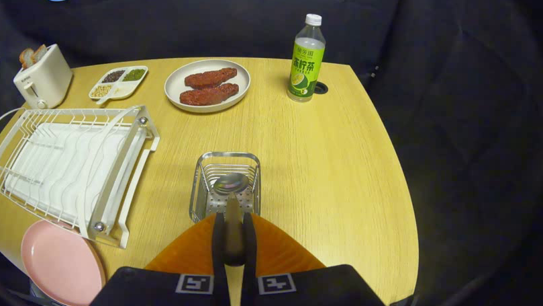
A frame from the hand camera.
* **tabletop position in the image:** <339, 162>
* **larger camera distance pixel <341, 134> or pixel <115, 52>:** pixel <115, 52>
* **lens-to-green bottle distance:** 37.4cm
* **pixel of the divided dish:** <119, 81>
